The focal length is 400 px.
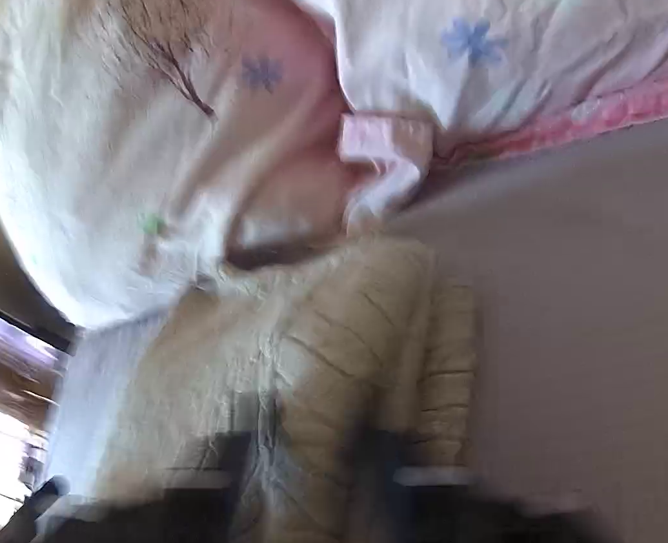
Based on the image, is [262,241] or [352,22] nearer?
[352,22]

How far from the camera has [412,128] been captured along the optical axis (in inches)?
7.31

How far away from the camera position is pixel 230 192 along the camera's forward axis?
23.4 cm

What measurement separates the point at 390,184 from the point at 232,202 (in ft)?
0.318

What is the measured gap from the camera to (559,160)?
0.515ft

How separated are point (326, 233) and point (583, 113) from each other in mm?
163

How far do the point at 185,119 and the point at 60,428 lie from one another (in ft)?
1.734

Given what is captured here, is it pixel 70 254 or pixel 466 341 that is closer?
pixel 466 341

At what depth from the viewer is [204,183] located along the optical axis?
23.7cm

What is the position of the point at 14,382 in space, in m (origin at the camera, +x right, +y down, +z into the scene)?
(-2.535, 0.833, 2.309)

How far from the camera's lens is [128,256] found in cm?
29.3

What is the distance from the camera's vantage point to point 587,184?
143mm

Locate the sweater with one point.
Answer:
(313, 372)

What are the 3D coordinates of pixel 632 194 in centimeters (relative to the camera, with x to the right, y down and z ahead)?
(12.2, -3.4, 12.6)

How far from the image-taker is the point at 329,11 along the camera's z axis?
0.500 feet

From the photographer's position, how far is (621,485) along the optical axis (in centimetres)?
8.3

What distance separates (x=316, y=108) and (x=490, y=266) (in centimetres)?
13.6

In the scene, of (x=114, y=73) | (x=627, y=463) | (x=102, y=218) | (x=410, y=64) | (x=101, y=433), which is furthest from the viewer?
(x=101, y=433)
